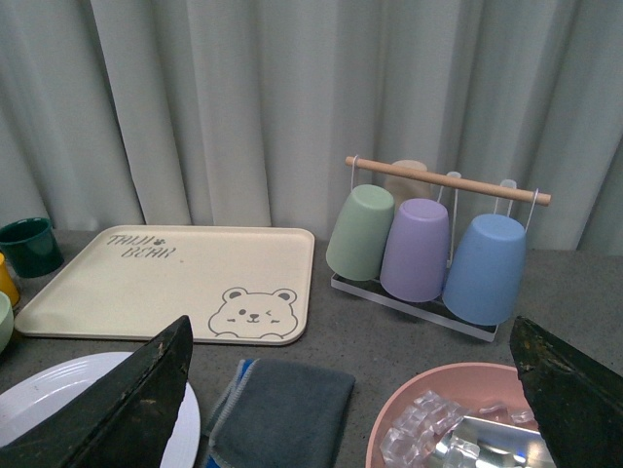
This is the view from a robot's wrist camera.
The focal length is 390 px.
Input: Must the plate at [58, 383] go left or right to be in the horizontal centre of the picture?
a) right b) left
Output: a
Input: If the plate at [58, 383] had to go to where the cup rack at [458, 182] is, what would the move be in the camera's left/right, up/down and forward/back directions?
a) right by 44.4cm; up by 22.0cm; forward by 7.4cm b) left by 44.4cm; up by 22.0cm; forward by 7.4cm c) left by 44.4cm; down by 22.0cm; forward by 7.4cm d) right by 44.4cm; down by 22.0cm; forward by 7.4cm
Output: a
